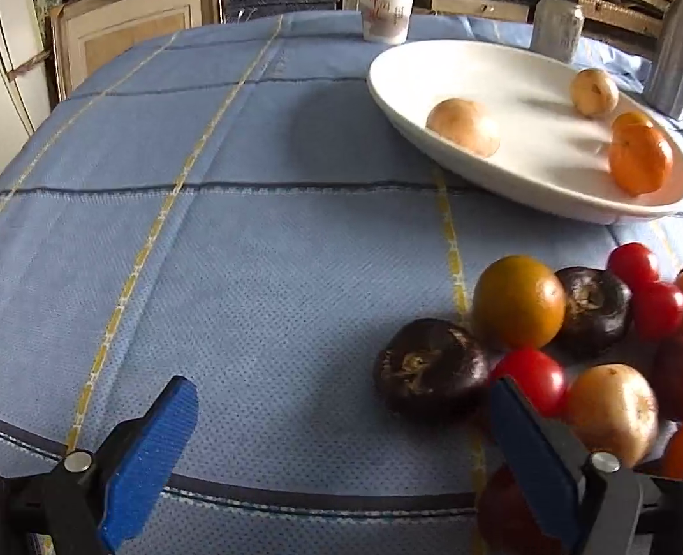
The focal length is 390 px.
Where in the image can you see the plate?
(475,67)

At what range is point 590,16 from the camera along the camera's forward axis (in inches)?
34.66

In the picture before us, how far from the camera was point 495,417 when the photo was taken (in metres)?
0.10

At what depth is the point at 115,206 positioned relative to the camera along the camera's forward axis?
212 mm

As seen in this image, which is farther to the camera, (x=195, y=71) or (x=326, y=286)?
(x=195, y=71)

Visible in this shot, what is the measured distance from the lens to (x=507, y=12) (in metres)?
1.02

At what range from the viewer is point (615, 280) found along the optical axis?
5.67 inches

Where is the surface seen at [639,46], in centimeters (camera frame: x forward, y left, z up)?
(94.4, -110.4, 85.6)

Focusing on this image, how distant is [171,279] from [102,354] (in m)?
0.05

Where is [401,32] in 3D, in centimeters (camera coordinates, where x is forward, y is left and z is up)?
(40.1, -7.2, 29.4)

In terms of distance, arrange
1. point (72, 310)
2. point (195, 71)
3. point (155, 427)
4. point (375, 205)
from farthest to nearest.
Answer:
1. point (195, 71)
2. point (375, 205)
3. point (72, 310)
4. point (155, 427)

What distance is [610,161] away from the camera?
20.8cm

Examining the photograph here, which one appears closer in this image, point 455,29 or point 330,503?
point 330,503

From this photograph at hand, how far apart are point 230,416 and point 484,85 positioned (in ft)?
1.08

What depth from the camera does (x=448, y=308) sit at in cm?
16.5

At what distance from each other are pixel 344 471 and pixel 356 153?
187mm

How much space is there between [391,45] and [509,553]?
477 millimetres

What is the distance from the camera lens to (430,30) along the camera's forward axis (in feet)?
1.45
